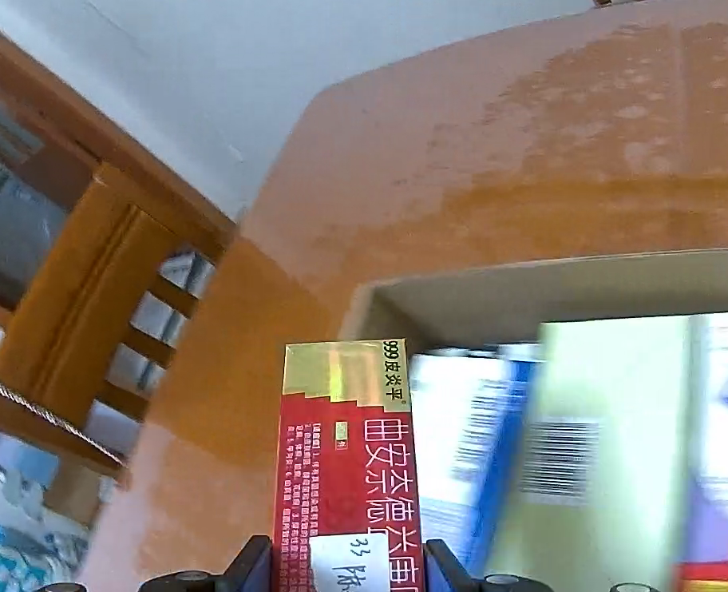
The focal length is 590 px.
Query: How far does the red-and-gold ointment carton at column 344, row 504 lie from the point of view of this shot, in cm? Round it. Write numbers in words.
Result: thirteen centimetres
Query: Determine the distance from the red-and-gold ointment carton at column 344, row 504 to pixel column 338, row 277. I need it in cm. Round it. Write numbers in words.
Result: thirty-eight centimetres
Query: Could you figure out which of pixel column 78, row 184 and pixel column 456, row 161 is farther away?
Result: pixel column 78, row 184
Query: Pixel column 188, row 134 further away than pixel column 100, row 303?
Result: yes
